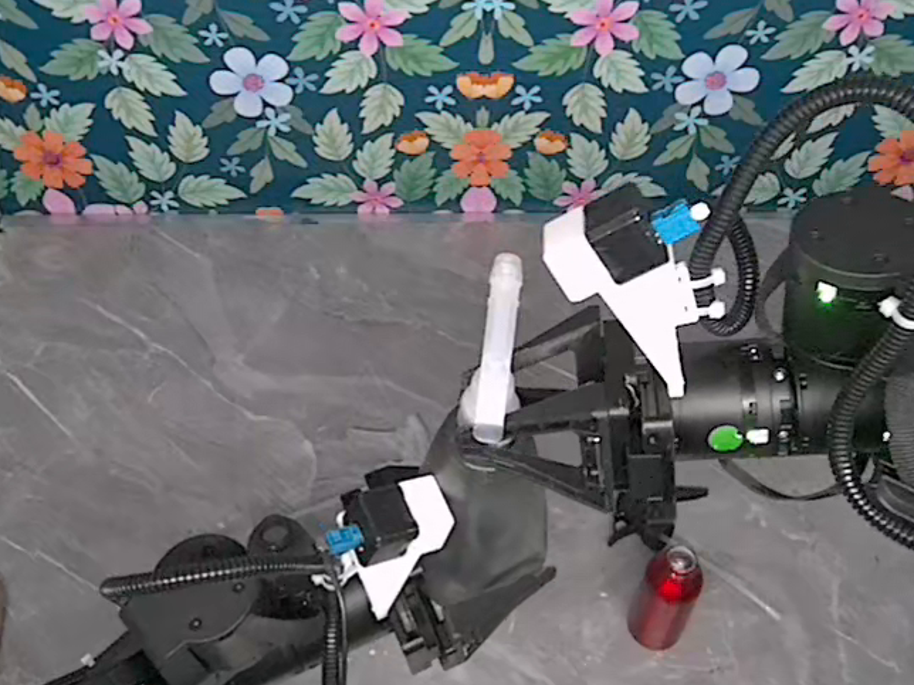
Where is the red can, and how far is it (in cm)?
(660, 610), 87.3 cm
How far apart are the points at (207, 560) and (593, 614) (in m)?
0.491
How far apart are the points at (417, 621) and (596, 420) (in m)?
0.196
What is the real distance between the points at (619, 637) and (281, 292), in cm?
51.9
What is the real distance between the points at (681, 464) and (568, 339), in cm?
8.1
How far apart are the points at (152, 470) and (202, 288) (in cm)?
23.6
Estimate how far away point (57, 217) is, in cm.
127.0
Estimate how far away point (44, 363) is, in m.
1.099
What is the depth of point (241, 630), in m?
0.524
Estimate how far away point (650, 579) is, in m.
0.846
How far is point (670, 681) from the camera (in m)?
0.890
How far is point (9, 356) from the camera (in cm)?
110.9
